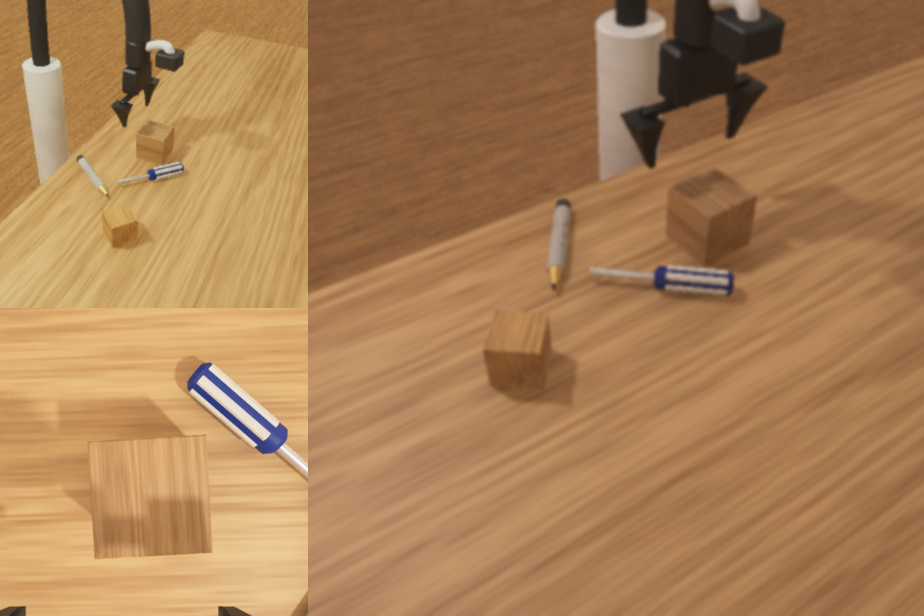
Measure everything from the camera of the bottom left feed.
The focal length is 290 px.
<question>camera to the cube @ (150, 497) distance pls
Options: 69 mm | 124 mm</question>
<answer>124 mm</answer>
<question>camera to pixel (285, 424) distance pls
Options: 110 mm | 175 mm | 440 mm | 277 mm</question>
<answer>175 mm</answer>
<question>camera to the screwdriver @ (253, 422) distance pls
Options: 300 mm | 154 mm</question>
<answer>154 mm</answer>
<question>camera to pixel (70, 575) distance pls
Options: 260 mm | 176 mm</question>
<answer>176 mm</answer>
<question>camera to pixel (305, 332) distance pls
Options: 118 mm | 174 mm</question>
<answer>174 mm</answer>
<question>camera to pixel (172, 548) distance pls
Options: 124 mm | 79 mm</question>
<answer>124 mm</answer>
